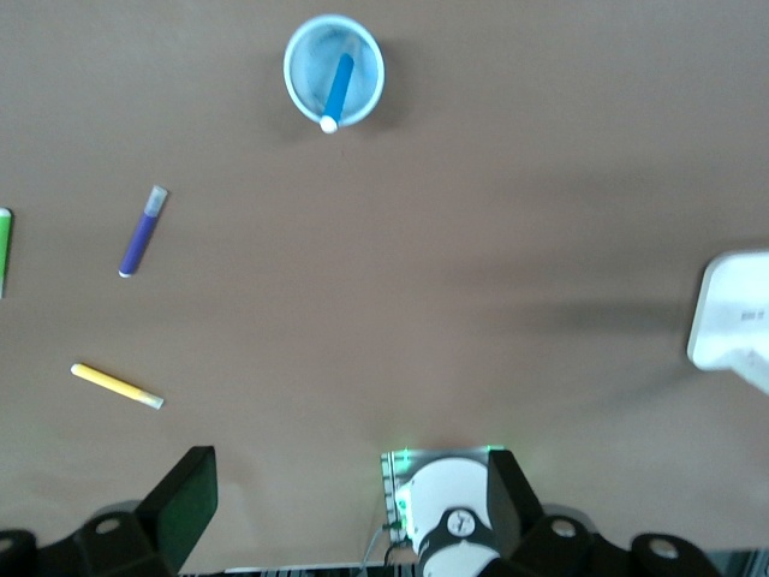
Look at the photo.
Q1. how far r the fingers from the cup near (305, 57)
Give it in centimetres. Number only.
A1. 43.4

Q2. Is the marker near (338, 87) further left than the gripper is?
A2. yes

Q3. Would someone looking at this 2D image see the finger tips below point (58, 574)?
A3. no

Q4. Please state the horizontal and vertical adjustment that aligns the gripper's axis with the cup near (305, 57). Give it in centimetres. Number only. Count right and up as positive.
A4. (-6.9, 26.0)

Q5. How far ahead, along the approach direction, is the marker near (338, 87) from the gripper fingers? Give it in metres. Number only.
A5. 0.304

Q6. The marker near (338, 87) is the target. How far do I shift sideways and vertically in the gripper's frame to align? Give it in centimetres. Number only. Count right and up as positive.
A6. (-3.3, 21.9)

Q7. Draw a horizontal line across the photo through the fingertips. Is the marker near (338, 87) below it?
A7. no

